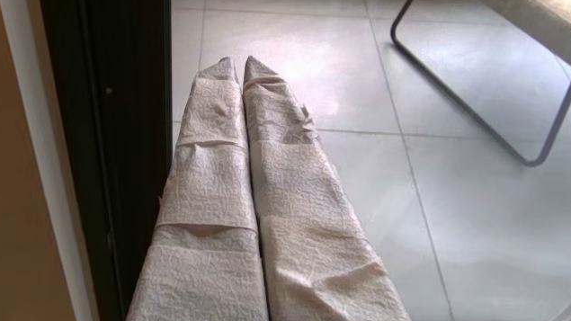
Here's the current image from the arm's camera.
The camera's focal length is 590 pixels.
Distance of point (x=54, y=306) from camera < 200 centimetres? (yes/no)
Answer: Yes
is point (x=426, y=245) more distant from the lens than point (x=10, y=118)
(yes/no)
Answer: Yes
Depth comparison between point (x=49, y=28) and point (x=382, y=36): which is farther?
Answer: Point (x=382, y=36)
